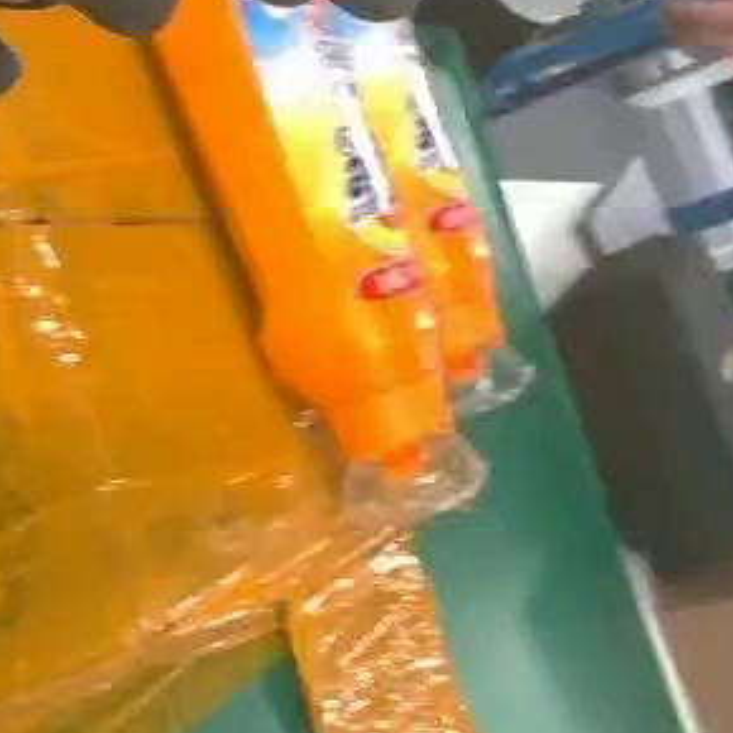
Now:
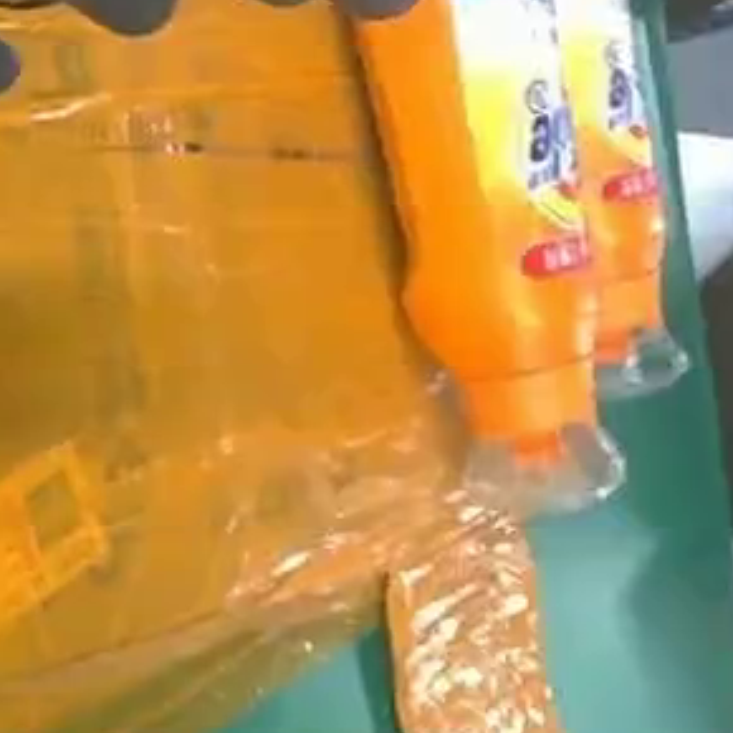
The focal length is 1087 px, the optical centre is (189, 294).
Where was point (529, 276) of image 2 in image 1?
[366, 301]
